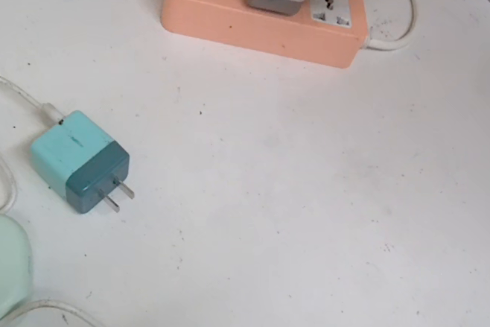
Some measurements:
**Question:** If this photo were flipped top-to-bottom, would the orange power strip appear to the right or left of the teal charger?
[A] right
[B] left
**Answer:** [A]

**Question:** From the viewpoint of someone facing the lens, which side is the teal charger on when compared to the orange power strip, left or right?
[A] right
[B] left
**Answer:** [A]

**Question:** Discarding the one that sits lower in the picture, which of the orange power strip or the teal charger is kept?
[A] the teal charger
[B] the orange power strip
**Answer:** [B]

